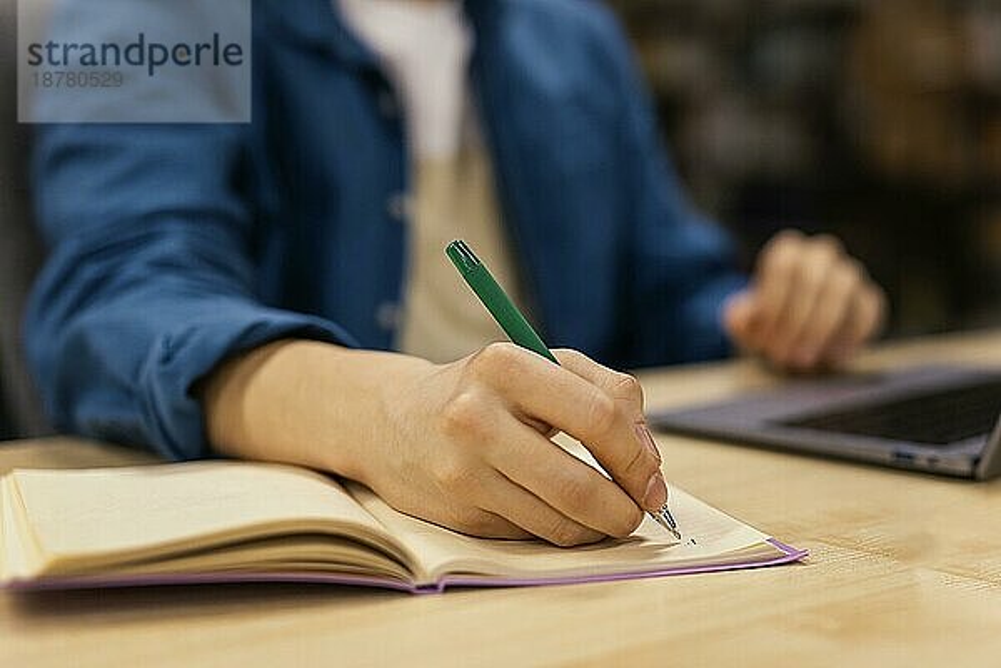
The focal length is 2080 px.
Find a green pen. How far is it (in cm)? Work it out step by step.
Location: (516, 328)
Edges: (452, 244), (679, 538)
Size in the image = √((679 - 452)² + (538 - 244)²) = 371 px
Physical size ≈ 13.7 cm
Depth = focal length × physical size / size in the image = 2080 × 13.7 / 371 = 76.8 cm
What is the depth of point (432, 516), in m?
0.753
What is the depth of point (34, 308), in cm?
101.8
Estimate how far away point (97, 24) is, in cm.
106.3
